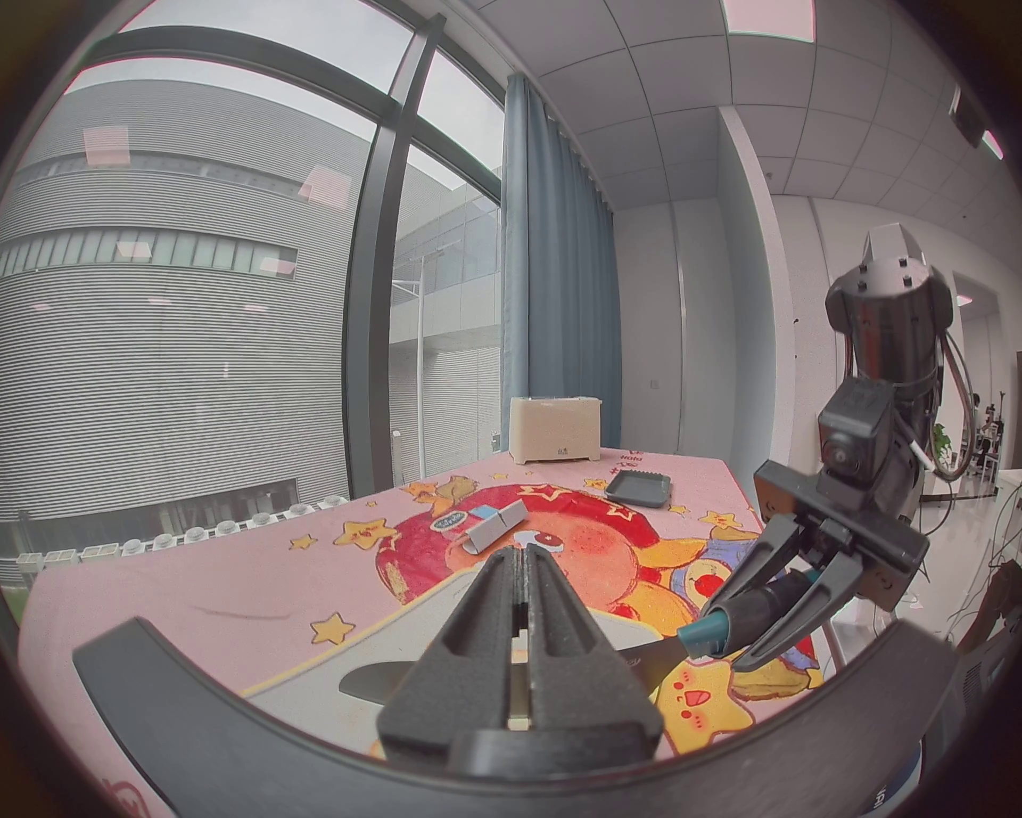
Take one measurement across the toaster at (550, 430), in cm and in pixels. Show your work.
Real size ≈ 23.7 cm
Edge pixels: (509, 431), (599, 430)
Size in pixels = √((599 − 509)² + (431 − 430)²) = 90 px
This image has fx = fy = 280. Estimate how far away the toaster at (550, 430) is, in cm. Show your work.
Distance = focal length × real size / size in pixels = 280 × 23.7 / 90 = 73.7 cm
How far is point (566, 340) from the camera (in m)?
1.562
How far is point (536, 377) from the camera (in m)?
1.196
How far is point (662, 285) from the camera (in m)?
2.565
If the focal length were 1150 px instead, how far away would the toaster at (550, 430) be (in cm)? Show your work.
Distance = focal length × real size / size in pixels = 1150 × 23.7 / 90 = 302.8 cm
